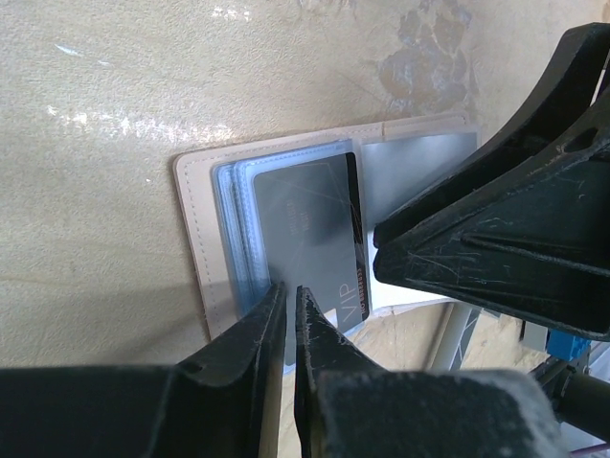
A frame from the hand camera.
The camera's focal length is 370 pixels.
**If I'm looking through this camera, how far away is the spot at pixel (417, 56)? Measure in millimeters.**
Roughly 201 mm.

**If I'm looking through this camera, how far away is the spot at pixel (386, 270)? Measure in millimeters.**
Roughly 144 mm.

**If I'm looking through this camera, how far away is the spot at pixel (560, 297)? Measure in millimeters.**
Roughly 132 mm.

